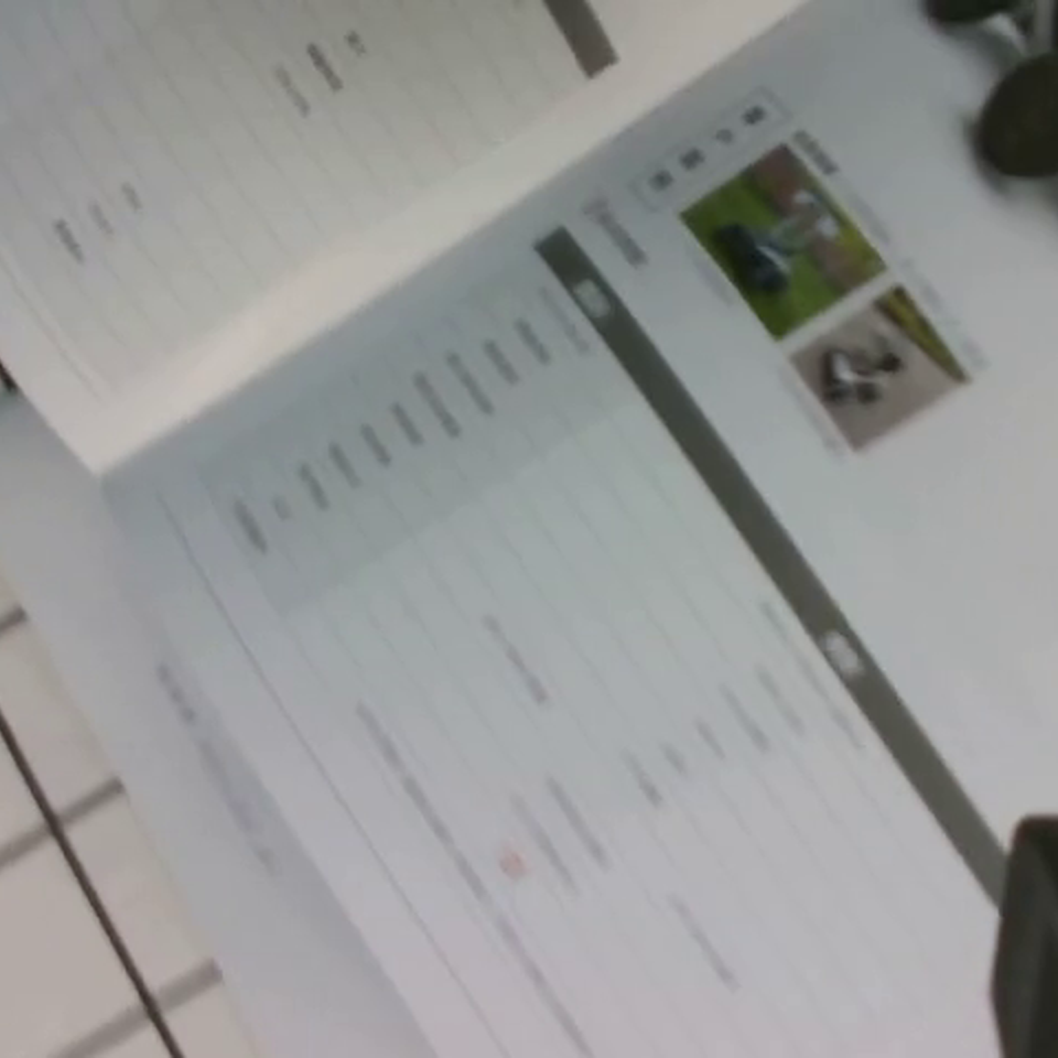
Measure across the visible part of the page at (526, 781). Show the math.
Real size ≈ 11.1 cm
Opposite edges: (339, 899), (793, 614)
Size in the image = sqrt((793 - 339)^2 + (899 - 614)^2) = 536 px
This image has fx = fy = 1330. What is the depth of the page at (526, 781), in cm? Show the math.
Depth = focal length * real size / size in the image = 1330 * 11.1 / 536 = 27.5 cm
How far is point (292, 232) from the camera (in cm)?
29.3
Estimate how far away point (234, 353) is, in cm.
29.7
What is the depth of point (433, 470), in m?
0.289
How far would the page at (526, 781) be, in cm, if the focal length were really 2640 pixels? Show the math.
Depth = focal length * real size / size in the image = 2640 * 11.1 / 536 = 54.7 cm
